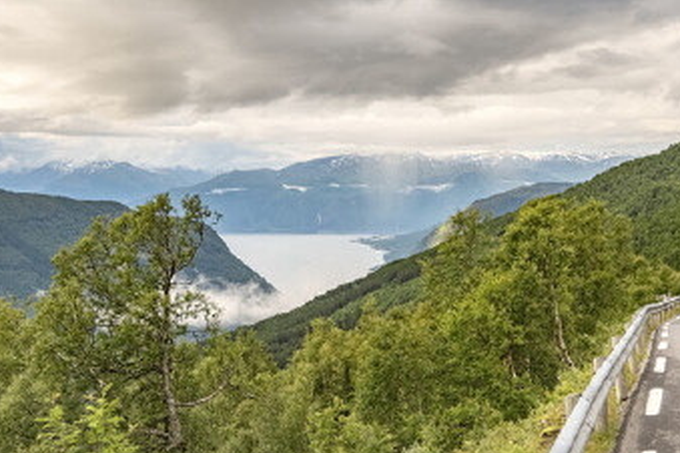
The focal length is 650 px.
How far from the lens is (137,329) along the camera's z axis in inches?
924

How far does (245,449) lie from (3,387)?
12.6m

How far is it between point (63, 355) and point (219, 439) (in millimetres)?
9548

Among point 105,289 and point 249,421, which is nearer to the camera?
point 105,289

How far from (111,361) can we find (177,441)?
4061mm

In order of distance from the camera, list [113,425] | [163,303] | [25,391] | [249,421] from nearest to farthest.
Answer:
[113,425] < [163,303] < [25,391] < [249,421]

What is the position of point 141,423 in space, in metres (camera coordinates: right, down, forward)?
(-6.66, 6.65, 23.36)

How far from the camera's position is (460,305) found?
36.4 m

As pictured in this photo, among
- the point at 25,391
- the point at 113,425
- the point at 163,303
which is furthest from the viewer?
the point at 25,391

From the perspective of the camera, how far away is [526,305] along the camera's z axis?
3524 centimetres

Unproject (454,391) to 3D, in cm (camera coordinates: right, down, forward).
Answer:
(668, 949, 3786)

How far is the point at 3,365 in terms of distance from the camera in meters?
36.0

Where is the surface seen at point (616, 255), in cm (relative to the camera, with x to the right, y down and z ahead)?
(2357, 249, 5370)

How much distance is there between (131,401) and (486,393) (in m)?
17.7

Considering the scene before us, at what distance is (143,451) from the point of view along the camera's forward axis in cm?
2555

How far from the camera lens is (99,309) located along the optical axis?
2358 cm

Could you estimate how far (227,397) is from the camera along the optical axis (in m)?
40.1

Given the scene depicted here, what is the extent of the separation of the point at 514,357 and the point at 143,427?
21.1 m

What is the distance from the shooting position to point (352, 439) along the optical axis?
31.3 m

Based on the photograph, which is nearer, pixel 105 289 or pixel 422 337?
pixel 105 289

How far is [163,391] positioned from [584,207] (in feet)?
113

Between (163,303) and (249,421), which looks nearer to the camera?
(163,303)

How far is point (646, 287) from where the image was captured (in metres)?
64.5
